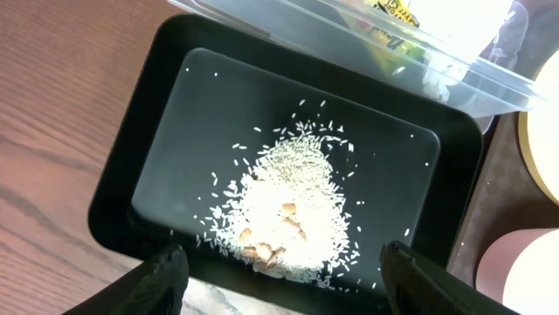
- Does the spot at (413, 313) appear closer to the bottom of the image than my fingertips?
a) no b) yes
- b
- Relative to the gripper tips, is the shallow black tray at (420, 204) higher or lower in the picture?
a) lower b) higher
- b
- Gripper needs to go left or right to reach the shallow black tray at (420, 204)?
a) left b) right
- b
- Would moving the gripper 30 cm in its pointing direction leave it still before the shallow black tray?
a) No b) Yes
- a
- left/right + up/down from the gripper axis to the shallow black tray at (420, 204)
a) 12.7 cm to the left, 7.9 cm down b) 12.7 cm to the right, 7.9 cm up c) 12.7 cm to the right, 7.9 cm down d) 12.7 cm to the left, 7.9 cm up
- c
